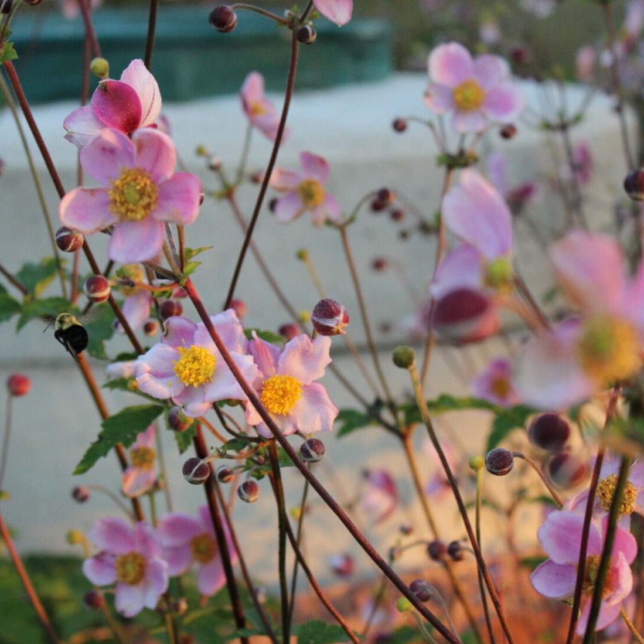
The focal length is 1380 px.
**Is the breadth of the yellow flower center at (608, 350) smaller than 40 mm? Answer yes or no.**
yes

